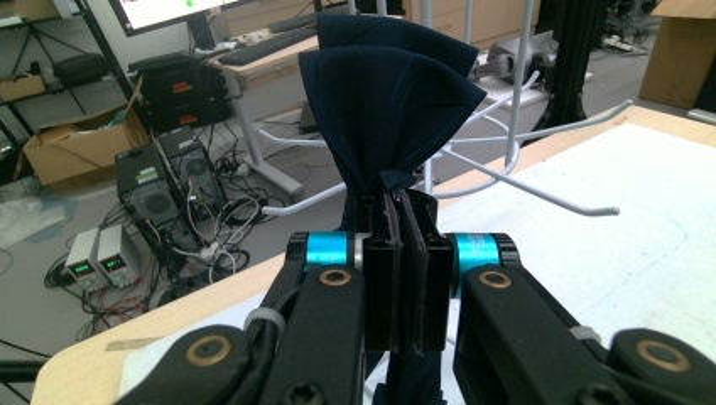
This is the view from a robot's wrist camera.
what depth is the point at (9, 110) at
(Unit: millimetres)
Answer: I'd say 2242 millimetres.
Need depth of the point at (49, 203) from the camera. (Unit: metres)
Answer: Roughly 2.070 metres.
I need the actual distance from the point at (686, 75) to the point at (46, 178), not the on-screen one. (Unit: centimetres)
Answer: I get 340.2 centimetres.
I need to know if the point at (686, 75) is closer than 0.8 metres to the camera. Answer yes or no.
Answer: No.
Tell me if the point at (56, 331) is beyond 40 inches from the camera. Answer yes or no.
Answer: Yes.
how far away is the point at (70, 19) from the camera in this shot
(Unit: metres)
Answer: I'd estimate 2.217 metres.
